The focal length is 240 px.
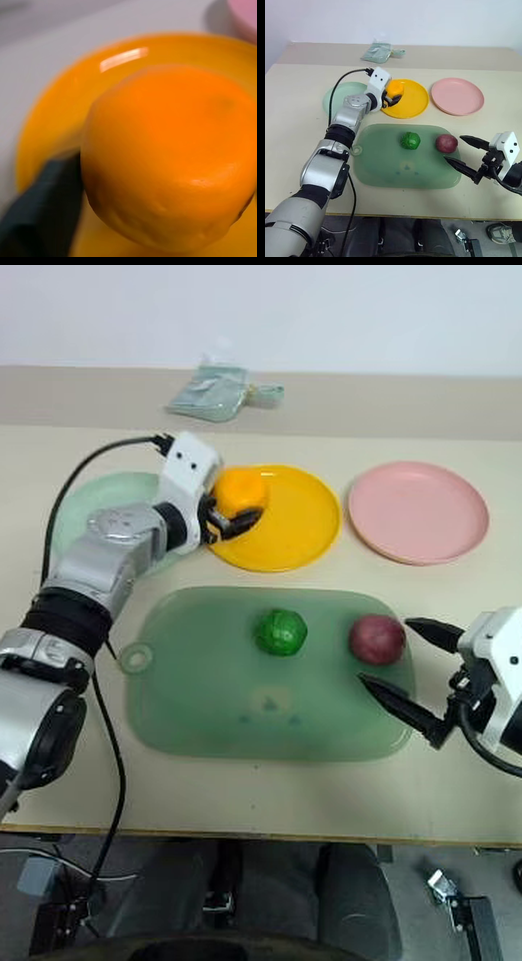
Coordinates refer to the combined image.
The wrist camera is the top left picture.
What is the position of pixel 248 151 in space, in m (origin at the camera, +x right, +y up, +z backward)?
(0.037, -0.007, -0.070)

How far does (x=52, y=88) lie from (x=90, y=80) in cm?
2.9

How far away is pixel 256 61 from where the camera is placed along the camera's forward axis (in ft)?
0.597

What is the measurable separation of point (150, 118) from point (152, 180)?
0.020 metres

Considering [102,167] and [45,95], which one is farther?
[45,95]

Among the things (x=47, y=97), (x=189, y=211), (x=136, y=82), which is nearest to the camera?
(x=189, y=211)

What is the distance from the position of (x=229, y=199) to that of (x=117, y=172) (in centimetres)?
3.3

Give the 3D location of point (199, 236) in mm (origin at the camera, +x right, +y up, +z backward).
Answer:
(22, -33, -70)

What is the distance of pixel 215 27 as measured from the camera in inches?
9.18

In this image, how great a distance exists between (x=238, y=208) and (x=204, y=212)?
0.045 feet

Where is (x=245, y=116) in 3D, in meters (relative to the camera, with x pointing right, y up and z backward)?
(0.040, 0.004, -0.077)

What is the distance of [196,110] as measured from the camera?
7.7 centimetres

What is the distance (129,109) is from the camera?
0.077 meters

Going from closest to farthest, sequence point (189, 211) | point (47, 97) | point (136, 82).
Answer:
point (189, 211)
point (136, 82)
point (47, 97)

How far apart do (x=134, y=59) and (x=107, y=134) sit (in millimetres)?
136

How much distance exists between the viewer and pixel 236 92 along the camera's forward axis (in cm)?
8.5

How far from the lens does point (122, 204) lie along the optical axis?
0.070 meters

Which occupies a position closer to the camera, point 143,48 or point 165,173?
point 165,173

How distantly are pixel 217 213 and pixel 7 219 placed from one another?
0.056 metres

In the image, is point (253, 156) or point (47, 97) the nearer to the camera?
point (253, 156)

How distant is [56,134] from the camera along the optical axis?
0.528 ft

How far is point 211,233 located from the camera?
0.233ft

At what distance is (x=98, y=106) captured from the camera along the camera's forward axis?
8.3cm
